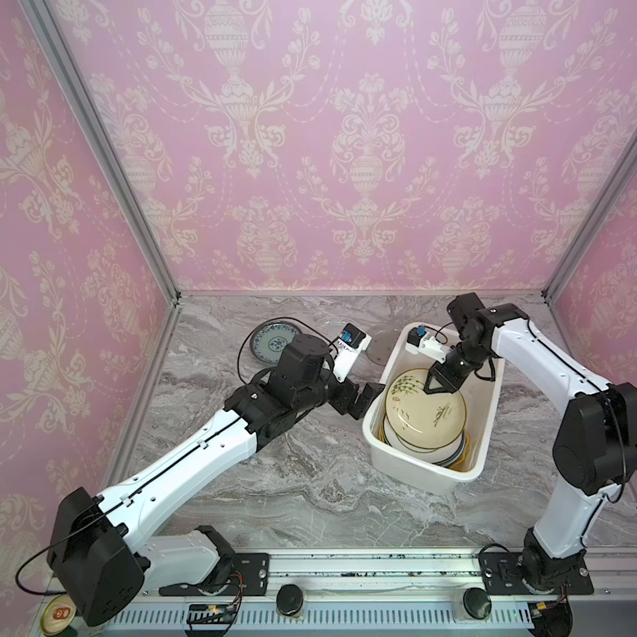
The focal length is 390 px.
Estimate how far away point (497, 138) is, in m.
0.899
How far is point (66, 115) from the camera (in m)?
0.802
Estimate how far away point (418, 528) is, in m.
0.810
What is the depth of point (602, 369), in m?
1.047
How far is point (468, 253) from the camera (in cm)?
115.8
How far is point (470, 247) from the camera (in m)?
1.144
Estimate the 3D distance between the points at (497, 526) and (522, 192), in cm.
79.4
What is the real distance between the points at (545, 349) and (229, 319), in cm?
86.9
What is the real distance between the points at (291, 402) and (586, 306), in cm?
94.9
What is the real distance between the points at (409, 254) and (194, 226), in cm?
61.5
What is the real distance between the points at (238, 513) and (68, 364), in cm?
46.7
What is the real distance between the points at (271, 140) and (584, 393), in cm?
81.0
